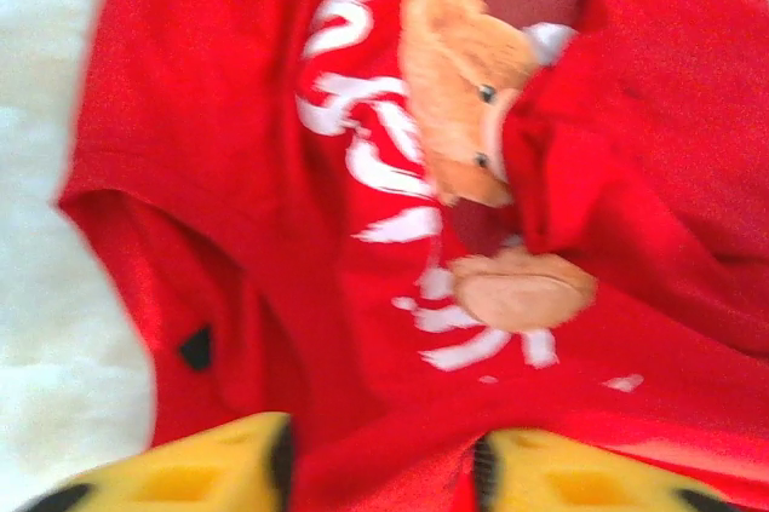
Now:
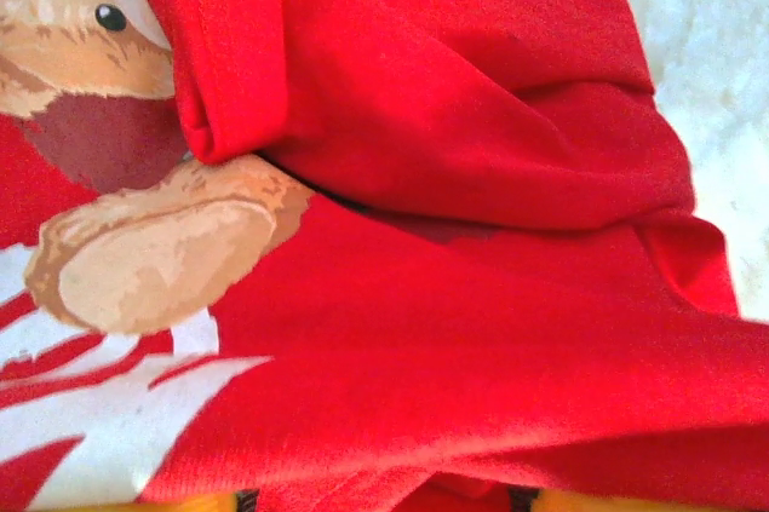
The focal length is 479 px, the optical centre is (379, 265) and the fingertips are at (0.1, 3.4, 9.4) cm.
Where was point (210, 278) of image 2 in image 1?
[543, 315]
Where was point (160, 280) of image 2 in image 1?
[511, 309]
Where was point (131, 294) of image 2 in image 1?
[499, 311]
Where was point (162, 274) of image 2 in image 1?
[510, 309]
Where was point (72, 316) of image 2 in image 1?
[472, 313]
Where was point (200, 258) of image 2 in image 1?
[532, 303]
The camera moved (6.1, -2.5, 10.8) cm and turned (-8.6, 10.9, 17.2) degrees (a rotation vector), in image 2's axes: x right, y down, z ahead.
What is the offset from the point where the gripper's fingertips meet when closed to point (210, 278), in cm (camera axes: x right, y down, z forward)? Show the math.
Match in image 1: (543, 315)
Lens distortion: small
Without the rotation = (543, 315) rotated by (8.6, -10.9, -17.2) degrees = (444, 208)
Parallax in x = 444 - 210 = 234 px
Pixels from centre = 444 - 379 = 65 px
Depth = (focal length * move right - pixels from centre * move ahead) / parallax = (479 * 6.1 - 65 * 10.8) / 234 = (2921.9 - 702) / 234 = 2219.9 / 234 = 9.5 cm
Right of the camera = (x - centre x) * depth / focal length = (210 - 379) * 9.5 / 479 = -3.4 cm
Down from the camera = (y - centre y) * depth / focal length = (278 - 265) * 9.5 / 479 = 0.3 cm
Offset = (right, down, depth) - fingertips = (-3.4, 0.3, 9.5) - (0.1, 3.4, 9.4) = (-3.5, -3.1, 0.1) cm
Would closing now pinch that exact spot? no
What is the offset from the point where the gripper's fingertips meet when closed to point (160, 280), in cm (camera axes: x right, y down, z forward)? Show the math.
Match in image 1: (511, 309)
Lens distortion: small
Without the rotation = (511, 309) rotated by (8.6, -10.9, -17.2) degrees = (414, 211)
Parallax in x = 414 - 160 = 254 px
Pixels from centre = 414 - 379 = 35 px
Depth = (focal length * move right - pixels from centre * move ahead) / parallax = (479 * 6.1 - 35 * 10.8) / 254 = (2921.9 - 378) / 254 = 2543.9 / 254 = 10.0 cm
Right of the camera = (x - centre x) * depth / focal length = (160 - 379) * 10.0 / 479 = -4.6 cm
Down from the camera = (y - centre y) * depth / focal length = (280 - 265) * 10.0 / 479 = 0.3 cm
Offset = (right, down, depth) - fingertips = (-4.6, 0.3, 10.0) - (0.1, 3.4, 9.4) = (-4.7, -3.1, 0.6) cm
Would closing now pinch that exact spot? no
